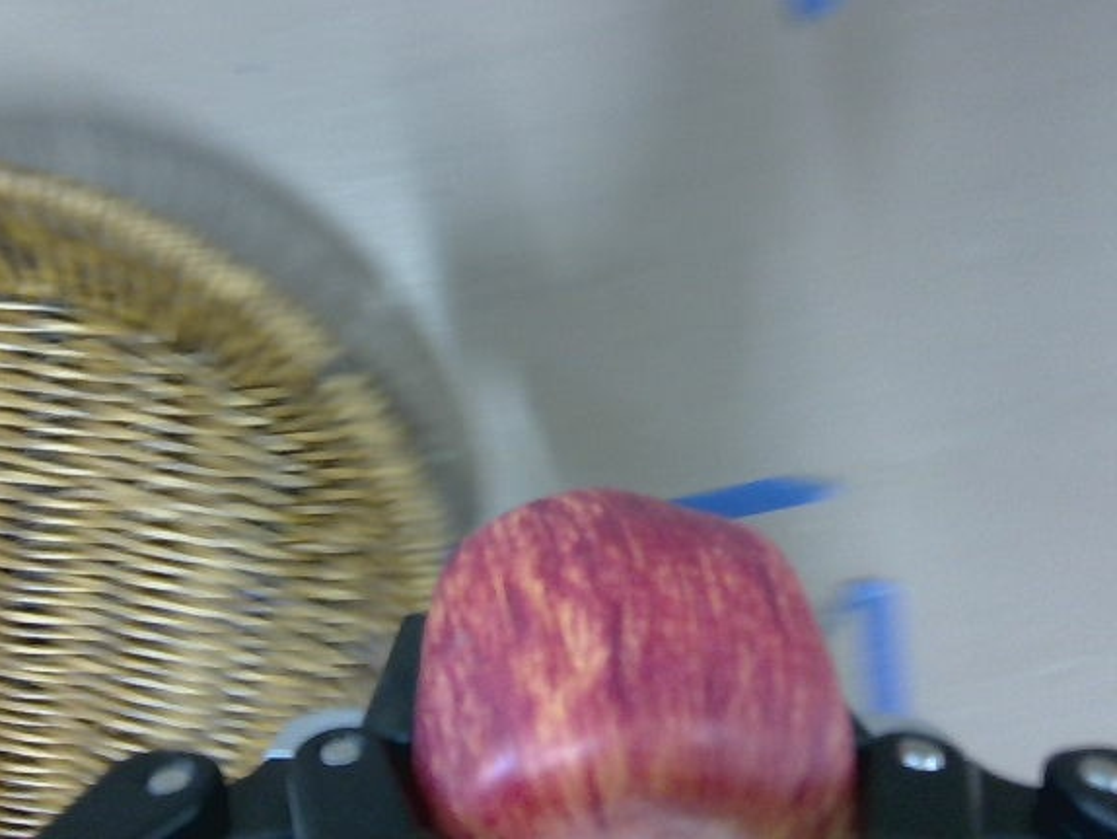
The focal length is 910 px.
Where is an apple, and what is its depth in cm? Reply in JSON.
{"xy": [631, 682], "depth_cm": 10.2}
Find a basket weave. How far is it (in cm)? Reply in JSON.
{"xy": [158, 528], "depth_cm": 25.2}
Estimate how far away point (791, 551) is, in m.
0.255
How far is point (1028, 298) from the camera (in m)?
0.234
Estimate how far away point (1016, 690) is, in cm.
26.8
